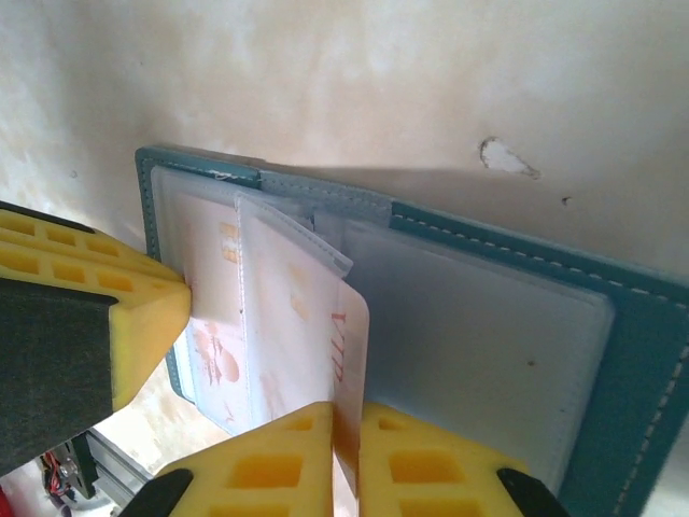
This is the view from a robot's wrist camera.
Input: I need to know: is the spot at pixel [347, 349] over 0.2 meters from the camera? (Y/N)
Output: N
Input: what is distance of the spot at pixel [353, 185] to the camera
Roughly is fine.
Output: 0.10 meters
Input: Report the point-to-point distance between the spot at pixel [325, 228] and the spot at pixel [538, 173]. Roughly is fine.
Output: 0.05 meters
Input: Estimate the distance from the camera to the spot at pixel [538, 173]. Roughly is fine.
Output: 0.08 meters
